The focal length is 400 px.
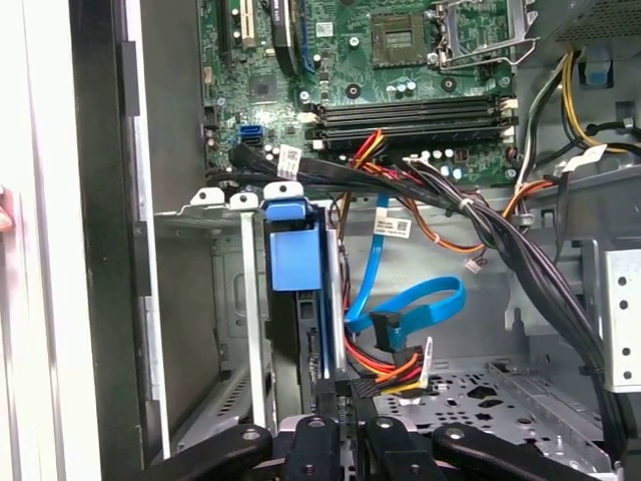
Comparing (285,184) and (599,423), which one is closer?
(285,184)

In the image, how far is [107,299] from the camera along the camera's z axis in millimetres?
161

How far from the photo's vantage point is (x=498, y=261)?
12.72 inches

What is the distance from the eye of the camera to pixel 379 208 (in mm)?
271

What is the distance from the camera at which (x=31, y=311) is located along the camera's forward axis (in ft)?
1.127

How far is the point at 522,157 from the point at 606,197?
0.342 ft

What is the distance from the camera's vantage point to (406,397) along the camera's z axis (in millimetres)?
281

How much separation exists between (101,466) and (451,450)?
143mm

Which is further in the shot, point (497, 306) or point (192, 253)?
point (497, 306)

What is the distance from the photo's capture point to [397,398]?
0.280 metres

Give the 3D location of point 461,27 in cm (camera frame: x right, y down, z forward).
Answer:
(11.2, -17.0, 30.8)

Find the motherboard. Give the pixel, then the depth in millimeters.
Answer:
(401, 50), 310 millimeters

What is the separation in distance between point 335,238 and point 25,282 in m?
0.309

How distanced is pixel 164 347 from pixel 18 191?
24.7cm

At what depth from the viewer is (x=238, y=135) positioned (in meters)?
0.315

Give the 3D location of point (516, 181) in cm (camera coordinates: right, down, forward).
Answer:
(15.4, -4.9, 30.7)

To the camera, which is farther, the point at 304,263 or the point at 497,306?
the point at 497,306

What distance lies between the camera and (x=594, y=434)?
7.84 inches

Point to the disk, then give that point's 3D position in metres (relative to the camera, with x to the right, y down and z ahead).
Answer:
(295, 256), at (-0.010, 0.005, 0.175)
